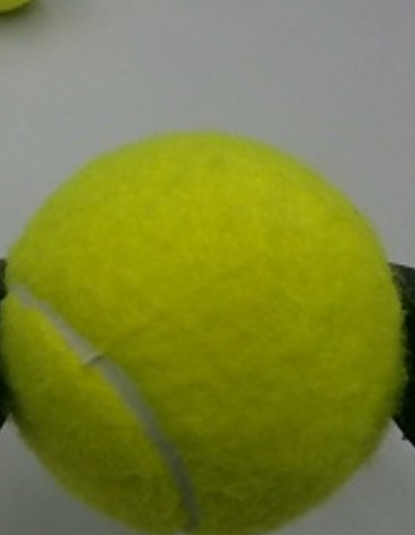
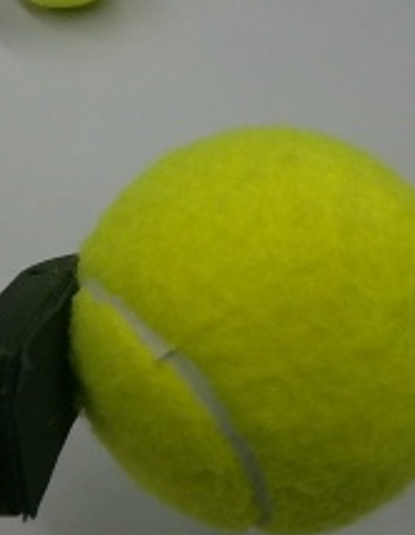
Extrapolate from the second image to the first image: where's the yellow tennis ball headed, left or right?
Left
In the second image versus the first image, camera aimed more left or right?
Left
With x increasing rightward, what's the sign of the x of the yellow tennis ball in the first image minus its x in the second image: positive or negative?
Negative
